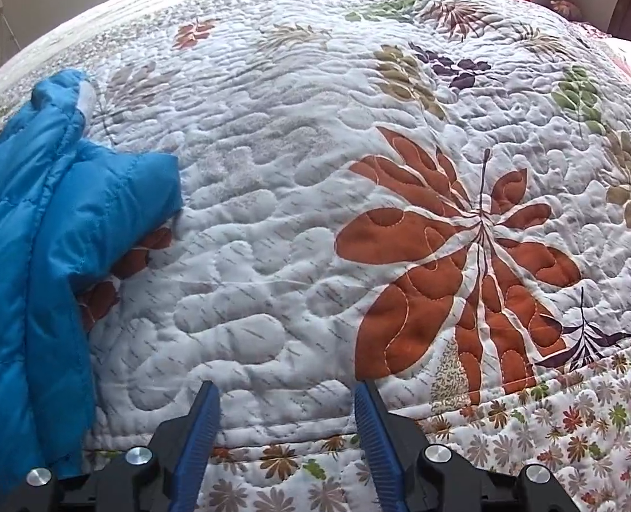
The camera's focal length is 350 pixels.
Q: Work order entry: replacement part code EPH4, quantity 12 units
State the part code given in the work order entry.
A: The part code is EPH4.
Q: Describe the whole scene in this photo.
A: A white quilted bedspread printed with leaves in rust, green, purple and tan covers most of the view, with a small-patterned border along the lower edge. A bright blue puffy quilted garment or similar item lies on top of it. Two dark gripper fingers with blue ridged pads reach in from the bottom.
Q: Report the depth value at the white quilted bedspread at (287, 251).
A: Depth: 15.0 cm.
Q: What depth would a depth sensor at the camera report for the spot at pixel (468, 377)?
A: It's about 13.6 cm away.
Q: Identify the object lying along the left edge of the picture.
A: It is a bright blue, puffy quilted item that looks like a padded jacket.
